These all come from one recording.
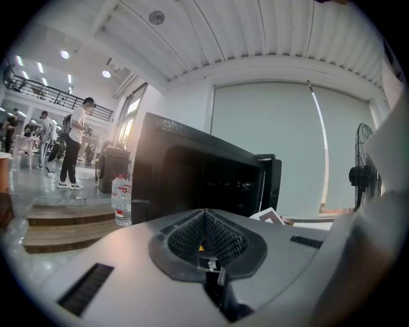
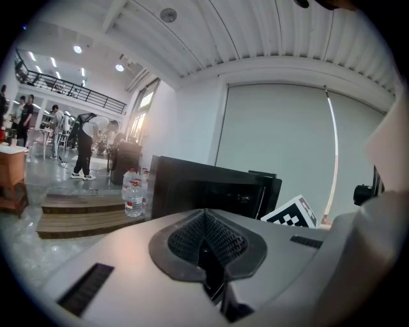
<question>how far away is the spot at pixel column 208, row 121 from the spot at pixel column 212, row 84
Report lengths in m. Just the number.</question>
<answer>0.89</answer>
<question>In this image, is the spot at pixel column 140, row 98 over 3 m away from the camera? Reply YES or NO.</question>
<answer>YES.</answer>
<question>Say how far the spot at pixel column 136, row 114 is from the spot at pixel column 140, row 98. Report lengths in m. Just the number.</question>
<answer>1.37</answer>
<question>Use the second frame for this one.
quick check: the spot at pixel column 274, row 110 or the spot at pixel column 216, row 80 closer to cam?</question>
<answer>spot at pixel column 274, row 110</answer>
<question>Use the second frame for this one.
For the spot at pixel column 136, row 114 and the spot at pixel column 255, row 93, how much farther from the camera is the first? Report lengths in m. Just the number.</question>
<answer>2.96</answer>
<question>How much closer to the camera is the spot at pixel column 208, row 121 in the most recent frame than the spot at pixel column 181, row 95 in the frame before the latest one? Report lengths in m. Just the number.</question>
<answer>0.26</answer>
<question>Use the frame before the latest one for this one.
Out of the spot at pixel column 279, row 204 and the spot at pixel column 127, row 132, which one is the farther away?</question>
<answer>spot at pixel column 127, row 132</answer>
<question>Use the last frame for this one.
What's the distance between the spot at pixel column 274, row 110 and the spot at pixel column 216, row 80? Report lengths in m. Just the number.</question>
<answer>1.25</answer>
